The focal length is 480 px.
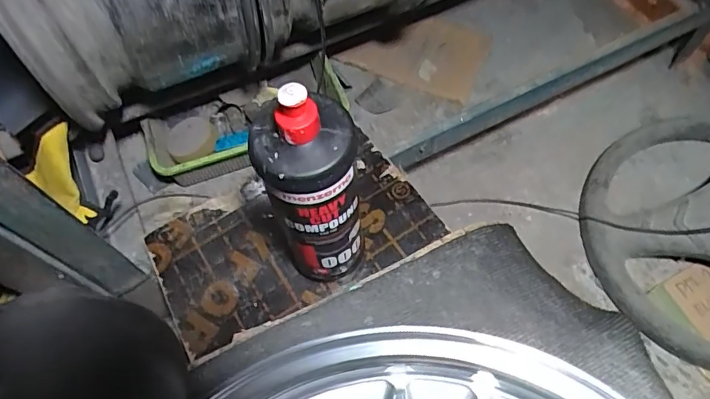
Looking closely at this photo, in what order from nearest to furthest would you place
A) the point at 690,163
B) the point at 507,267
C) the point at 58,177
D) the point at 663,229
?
1. the point at 507,267
2. the point at 58,177
3. the point at 663,229
4. the point at 690,163

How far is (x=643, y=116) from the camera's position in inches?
32.77

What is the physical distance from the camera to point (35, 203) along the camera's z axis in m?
0.39

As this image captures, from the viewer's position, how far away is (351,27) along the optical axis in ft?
2.44

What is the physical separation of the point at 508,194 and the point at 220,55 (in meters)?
0.48

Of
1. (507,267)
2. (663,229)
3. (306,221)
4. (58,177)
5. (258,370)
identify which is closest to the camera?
(258,370)

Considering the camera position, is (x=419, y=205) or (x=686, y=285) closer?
(x=419, y=205)

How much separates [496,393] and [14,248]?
1.374ft

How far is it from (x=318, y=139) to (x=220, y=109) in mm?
542

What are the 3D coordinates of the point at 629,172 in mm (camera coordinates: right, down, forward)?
(447, -44, 787)

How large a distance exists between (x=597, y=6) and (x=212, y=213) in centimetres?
83.0

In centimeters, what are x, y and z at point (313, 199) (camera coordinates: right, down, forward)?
(-3.1, 0.0, 36.2)

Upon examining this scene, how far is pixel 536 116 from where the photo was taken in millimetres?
847

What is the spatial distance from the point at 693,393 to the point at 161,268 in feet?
2.31

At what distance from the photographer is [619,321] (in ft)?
1.64

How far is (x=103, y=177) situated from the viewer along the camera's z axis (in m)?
0.69

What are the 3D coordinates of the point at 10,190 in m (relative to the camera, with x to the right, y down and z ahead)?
(-0.264, -0.007, 0.370)

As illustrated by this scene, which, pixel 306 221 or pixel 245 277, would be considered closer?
pixel 306 221

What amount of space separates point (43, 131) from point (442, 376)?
1.807ft

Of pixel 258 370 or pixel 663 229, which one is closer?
pixel 258 370

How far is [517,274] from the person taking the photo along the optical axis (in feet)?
1.75

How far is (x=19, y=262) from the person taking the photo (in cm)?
43.7

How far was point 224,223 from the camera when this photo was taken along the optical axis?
583 millimetres
